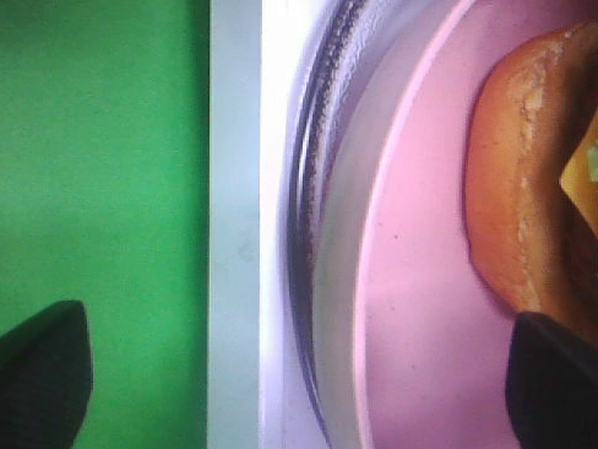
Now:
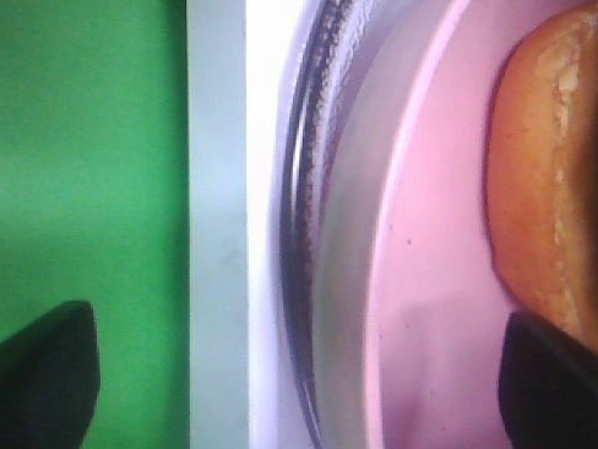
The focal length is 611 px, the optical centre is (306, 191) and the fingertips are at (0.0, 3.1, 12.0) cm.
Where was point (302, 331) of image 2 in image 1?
[304, 309]
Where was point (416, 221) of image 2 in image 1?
[401, 219]
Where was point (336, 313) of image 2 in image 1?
[329, 295]
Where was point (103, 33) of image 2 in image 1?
[137, 51]
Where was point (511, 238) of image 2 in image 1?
[484, 235]
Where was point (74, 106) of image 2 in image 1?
[110, 114]
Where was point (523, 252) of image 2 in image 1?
[494, 247]
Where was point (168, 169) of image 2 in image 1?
[191, 171]
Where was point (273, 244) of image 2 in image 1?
[281, 235]
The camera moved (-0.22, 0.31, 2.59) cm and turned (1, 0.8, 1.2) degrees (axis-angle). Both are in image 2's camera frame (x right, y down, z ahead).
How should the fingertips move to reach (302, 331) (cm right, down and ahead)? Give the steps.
In image 1: (304, 309)
Lens distortion: small
Without the rotation = (304, 309) rotated by (-1, -0.8, -1.2) degrees = (298, 320)
Shift in y = 320 - 331 = -11 px
Pixels from centre = 320 - 191 = 129 px
Depth = (focal length * move down - pixels from centre * move ahead) / shift = (611 * 0.31 - 129 * 2.59) / (-11) = (189.41 - 334.11) / (-11) = -144.7 / (-11) = 13.2 cm
Right of the camera = (x - centre x) * depth / focal length = (302 - 306) * 13.2 / 611 = -0.1 cm
Down from the camera = (y - centre y) * depth / focal length = (331 - 191) * 13.2 / 611 = 3.0 cm
Offset = (right, down, depth) - fingertips = (-0.1, 3.0, 13.2) - (0.0, 3.1, 12.0) = (-0.1, -0.1, 1.2) cm
Between the fingers? maybe
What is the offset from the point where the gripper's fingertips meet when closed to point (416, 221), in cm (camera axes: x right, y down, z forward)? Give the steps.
In image 1: (401, 219)
Lens distortion: small
Without the rotation = (401, 219) rotated by (-1, -0.8, -1.2) degrees = (393, 228)
Shift in x = 393 - 416 = -23 px
Pixels from centre = 393 - 306 = 87 px
Depth = (focal length * move right - pixels from centre * move ahead) / shift = (611 * (-0.22) - 87 * 2.59) / (-23) = (-134.42 - 225.33) / (-23) = -359.75 / (-23) = 15.6 cm
Right of the camera = (x - centre x) * depth / focal length = (416 - 306) * 15.6 / 611 = 2.8 cm
Down from the camera = (y - centre y) * depth / focal length = (221 - 191) * 15.6 / 611 = 0.8 cm
Offset = (right, down, depth) - fingertips = (2.8, 0.8, 15.6) - (0.0, 3.1, 12.0) = (2.8, -2.3, 3.6) cm
Between the fingers? no
